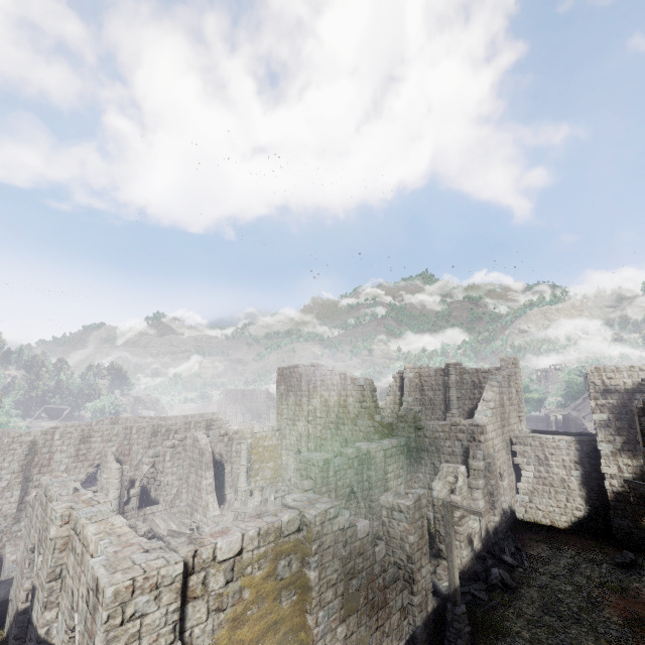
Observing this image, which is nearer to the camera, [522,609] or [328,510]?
[328,510]

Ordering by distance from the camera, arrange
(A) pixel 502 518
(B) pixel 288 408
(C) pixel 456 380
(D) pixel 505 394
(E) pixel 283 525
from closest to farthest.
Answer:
(E) pixel 283 525 < (A) pixel 502 518 < (D) pixel 505 394 < (C) pixel 456 380 < (B) pixel 288 408

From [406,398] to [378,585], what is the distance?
75.1ft

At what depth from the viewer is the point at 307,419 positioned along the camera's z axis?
30859mm

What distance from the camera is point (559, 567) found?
16.4m

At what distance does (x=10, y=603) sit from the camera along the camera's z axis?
1337 cm

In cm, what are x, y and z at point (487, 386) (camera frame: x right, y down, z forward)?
(1237, 480, 2420)

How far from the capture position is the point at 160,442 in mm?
27578

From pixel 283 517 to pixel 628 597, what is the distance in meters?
16.7

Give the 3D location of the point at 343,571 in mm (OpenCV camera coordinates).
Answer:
(589, 7112, 9195)

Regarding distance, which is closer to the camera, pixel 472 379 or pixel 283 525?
pixel 283 525

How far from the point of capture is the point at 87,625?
18.9 ft

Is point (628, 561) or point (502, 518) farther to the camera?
point (502, 518)

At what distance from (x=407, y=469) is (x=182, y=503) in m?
17.0

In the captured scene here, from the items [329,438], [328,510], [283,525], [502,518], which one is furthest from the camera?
[329,438]

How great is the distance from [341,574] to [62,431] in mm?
23662

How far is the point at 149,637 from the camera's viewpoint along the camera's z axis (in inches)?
225

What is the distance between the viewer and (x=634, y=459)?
1864 centimetres

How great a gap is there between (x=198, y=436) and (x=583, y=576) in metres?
24.3

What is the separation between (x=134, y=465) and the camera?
2612 cm

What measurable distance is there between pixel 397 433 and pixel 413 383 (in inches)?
407

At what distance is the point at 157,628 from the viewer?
5.81 meters

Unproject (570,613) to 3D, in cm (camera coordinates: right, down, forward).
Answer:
(1004, 1176, 1304)
